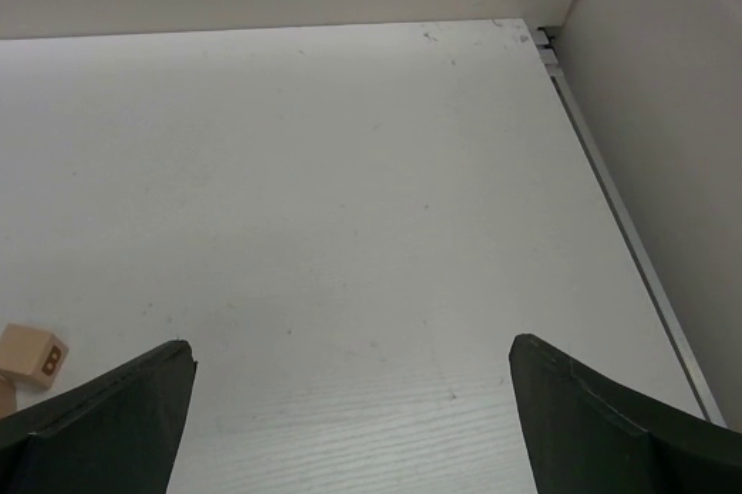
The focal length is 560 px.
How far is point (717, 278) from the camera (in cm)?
44.8
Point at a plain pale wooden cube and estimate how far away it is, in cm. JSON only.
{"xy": [29, 354], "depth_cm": 34.6}
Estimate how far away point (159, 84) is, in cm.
50.0
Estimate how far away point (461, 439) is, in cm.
37.5
